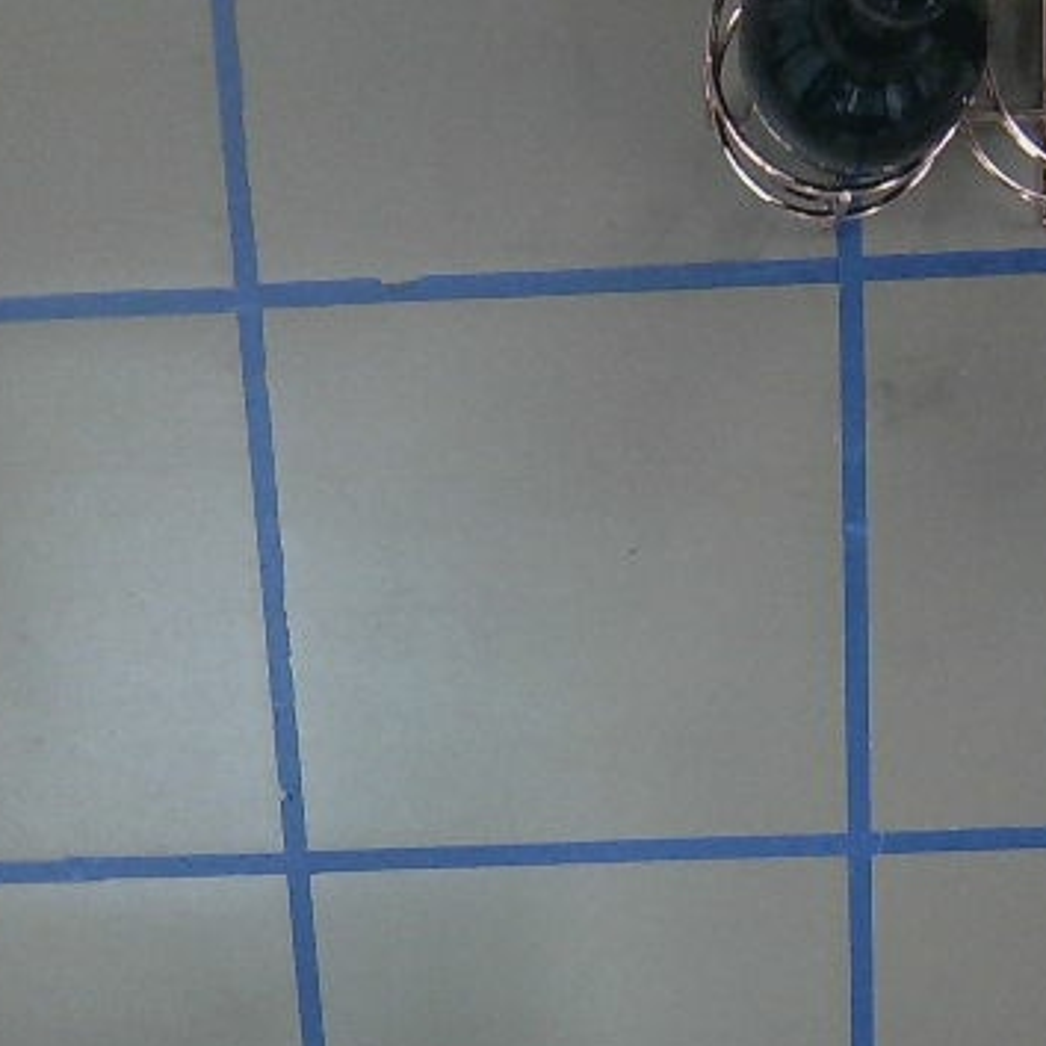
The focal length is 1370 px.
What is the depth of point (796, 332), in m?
0.551
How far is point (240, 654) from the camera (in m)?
0.578
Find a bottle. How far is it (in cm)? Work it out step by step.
Pixel: (819, 7)
Edges: (743, 69), (979, 69)
Span in the image = 979 − 743 = 236 px
Physical span ≈ 6.7 cm
Distance = focal length × physical span / span in the image = 1370 × 6.7 / 236 = 38.9 cm
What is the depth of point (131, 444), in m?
0.564
